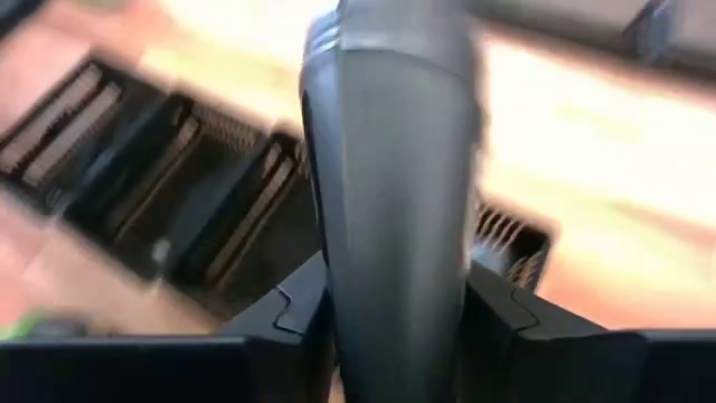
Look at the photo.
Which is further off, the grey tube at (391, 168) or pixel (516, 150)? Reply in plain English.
Pixel (516, 150), I'd say.
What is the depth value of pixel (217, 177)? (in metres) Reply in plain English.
0.350 meters, roughly.
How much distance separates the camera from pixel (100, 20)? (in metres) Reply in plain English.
Maybe 0.464 meters.
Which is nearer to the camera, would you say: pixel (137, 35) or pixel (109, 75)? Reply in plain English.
I'd say pixel (109, 75).
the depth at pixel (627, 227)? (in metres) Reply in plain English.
Approximately 0.297 meters.
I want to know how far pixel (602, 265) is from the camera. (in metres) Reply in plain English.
It's about 0.284 meters away.
